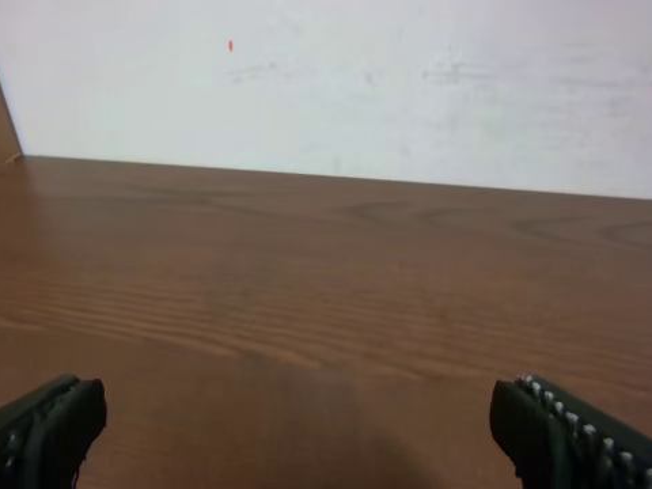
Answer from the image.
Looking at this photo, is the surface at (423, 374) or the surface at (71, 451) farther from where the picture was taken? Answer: the surface at (423, 374)
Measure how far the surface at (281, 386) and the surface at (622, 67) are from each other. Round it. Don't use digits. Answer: fifty-two centimetres
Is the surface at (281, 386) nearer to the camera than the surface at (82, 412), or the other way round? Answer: the surface at (82, 412)
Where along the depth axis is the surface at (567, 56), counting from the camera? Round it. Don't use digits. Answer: fifty-two centimetres
